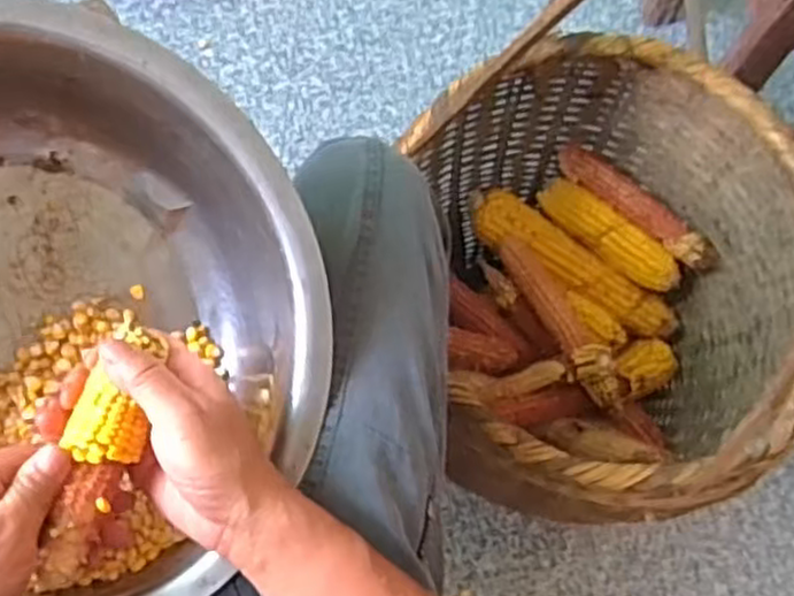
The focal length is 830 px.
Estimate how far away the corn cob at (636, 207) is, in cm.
83.7
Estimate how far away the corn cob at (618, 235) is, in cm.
85.4
